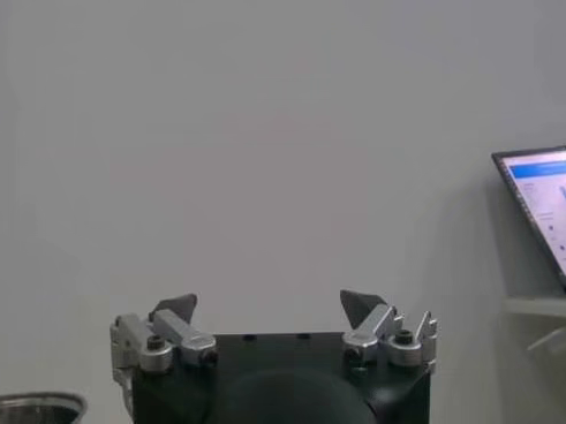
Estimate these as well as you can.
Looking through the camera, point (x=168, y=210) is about 59.0cm away.
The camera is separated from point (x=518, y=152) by 63.2cm.
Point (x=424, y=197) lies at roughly 62.3cm from the camera.
